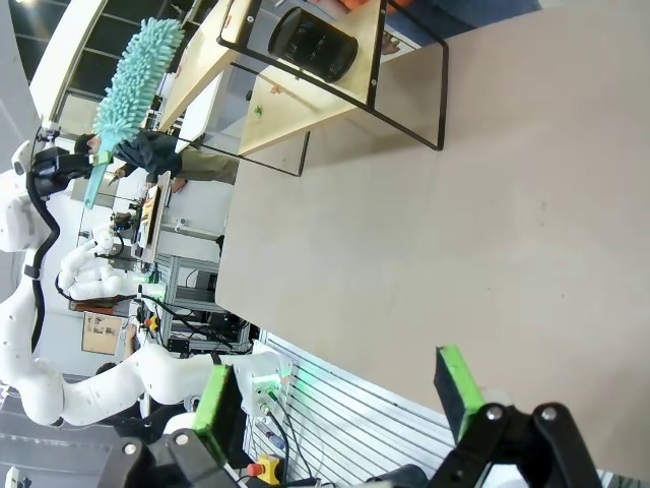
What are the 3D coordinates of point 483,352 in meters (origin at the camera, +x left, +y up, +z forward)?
(-0.198, -0.127, 0.418)

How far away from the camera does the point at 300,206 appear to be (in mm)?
818

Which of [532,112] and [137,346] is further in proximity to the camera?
[137,346]

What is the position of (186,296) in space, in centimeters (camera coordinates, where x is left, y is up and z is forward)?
(99.1, -32.1, 245.6)

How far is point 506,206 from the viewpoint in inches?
16.79

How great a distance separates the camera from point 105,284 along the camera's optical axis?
203.8 cm

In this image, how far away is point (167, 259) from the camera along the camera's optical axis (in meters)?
2.30

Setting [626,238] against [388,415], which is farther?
[388,415]

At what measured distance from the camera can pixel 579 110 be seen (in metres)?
0.35

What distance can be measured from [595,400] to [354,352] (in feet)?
1.29

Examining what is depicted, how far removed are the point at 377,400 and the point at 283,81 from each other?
2.198 ft

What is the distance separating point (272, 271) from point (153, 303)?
172.5 centimetres

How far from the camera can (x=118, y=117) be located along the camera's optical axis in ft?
1.91

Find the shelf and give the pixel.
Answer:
[294,107]

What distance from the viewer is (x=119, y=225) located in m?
2.25

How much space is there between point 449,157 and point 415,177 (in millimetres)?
68

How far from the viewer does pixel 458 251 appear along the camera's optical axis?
0.48m

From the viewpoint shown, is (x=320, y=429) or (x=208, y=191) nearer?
(x=320, y=429)
